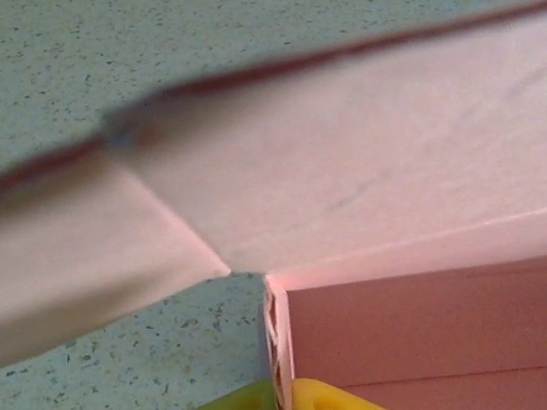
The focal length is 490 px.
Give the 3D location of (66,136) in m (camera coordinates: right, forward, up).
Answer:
(-0.108, 0.256, 0.036)

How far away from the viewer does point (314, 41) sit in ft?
1.038

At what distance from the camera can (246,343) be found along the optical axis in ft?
0.585

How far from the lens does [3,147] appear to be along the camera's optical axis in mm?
251

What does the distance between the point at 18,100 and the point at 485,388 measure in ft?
0.900

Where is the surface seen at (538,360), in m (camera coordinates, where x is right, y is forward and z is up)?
(0.096, 0.169, -0.056)

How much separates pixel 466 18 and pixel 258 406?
335mm

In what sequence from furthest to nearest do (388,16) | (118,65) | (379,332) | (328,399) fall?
(388,16) > (118,65) > (379,332) > (328,399)

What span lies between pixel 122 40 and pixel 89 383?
0.745 feet

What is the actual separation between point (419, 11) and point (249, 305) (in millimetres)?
257

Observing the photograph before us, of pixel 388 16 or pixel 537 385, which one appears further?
pixel 388 16

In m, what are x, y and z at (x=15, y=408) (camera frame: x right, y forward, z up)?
(-0.089, 0.163, -0.070)

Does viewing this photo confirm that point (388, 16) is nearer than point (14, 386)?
No

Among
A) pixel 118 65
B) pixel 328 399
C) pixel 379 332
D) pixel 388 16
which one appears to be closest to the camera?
pixel 328 399

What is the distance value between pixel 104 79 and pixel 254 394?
0.829 feet

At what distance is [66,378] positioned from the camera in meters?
0.170

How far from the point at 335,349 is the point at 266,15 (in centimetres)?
25.2

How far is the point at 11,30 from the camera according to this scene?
326 millimetres

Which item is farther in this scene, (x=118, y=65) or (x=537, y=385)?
(x=118, y=65)

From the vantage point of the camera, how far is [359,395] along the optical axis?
166mm

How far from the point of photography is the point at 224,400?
0.080 m

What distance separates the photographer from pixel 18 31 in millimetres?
326

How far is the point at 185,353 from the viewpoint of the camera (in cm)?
17.6
